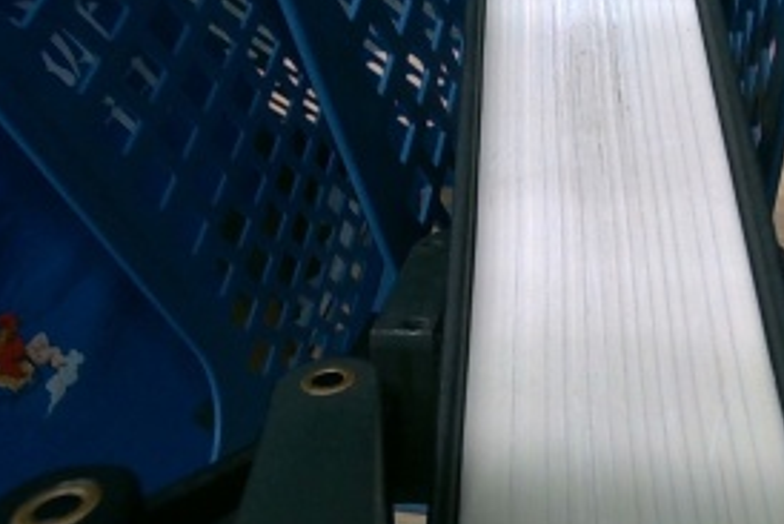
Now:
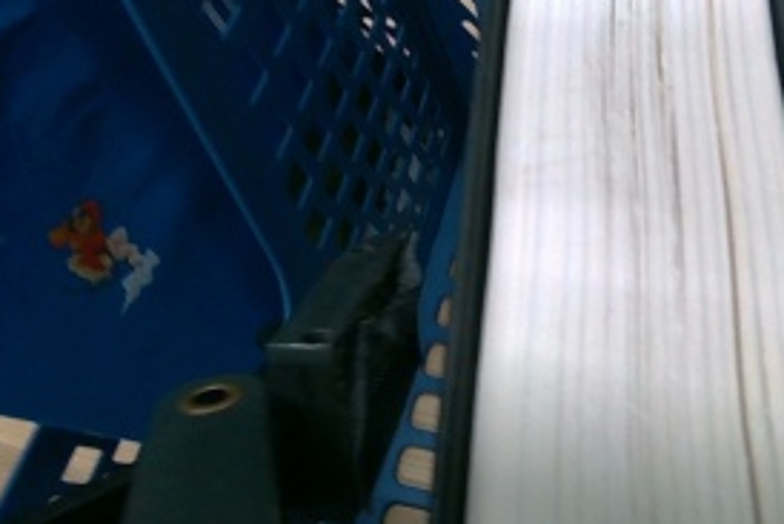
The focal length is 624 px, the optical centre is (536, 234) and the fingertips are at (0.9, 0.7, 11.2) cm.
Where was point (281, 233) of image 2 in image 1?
[202, 324]
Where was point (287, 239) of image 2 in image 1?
[210, 328]
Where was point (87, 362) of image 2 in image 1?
[12, 468]
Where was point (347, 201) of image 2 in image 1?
[274, 280]
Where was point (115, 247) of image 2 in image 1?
[36, 353]
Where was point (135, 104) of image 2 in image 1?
[48, 215]
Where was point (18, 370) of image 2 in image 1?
out of view
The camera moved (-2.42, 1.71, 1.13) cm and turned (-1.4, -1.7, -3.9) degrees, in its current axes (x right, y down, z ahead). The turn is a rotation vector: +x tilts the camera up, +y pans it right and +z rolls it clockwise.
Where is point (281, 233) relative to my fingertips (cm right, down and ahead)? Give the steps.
Match in image 1: (202, 324)
Lens distortion: small
Corrected for the turn = (202, 324) rotated by (1.4, 1.7, 3.9) degrees = (222, 285)
Parallax in x = 222 − 281 = -59 px
Pixels from centre = 222 − 536 = -314 px
Depth = (focal length × move right − pixels from centre × move ahead) ÷ parallax = (624 × (-2.42) − (-314) × 1.13) ÷ (-59) = (-1510.08 − (-354.82)) ÷ (-59) = -1155.26 ÷ (-59) = 19.6 cm
Right of the camera = (x − centre x) × depth ÷ focal length = (281 − 536) × 19.6 ÷ 624 = -8.0 cm
Down from the camera = (y − centre y) × depth ÷ focal length = (233 − 234) × 19.6 ÷ 624 = 0.0 cm
Offset = (right, down, depth) − fingertips = (-8.0, 0.0, 19.6) − (0.9, 0.7, 11.2) = (-8.9, -0.7, 8.4) cm
Is that point where the fingertips would close? no
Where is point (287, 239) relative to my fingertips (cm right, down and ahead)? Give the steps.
Match in image 1: (210, 328)
Lens distortion: small
Corrected for the turn = (210, 328) rotated by (1.4, 1.7, 3.9) degrees = (229, 290)
Parallax in x = 229 − 287 = -58 px
Pixels from centre = 229 − 536 = -307 px
Depth = (focal length × move right − pixels from centre × move ahead) ÷ parallax = (624 × (-2.42) − (-307) × 1.13) ÷ (-58) = (-1510.08 − (-346.91)) ÷ (-58) = -1163.17 ÷ (-58) = 20.1 cm
Right of the camera = (x − centre x) × depth ÷ focal length = (287 − 536) × 20.1 ÷ 624 = -8.0 cm
Down from the camera = (y − centre y) × depth ÷ focal length = (239 − 234) × 20.1 ÷ 624 = 0.2 cm
Offset = (right, down, depth) − fingertips = (-8.0, 0.2, 20.1) − (0.9, 0.7, 11.2) = (-8.9, -0.5, 8.9) cm
Is that point where the fingertips would close? no
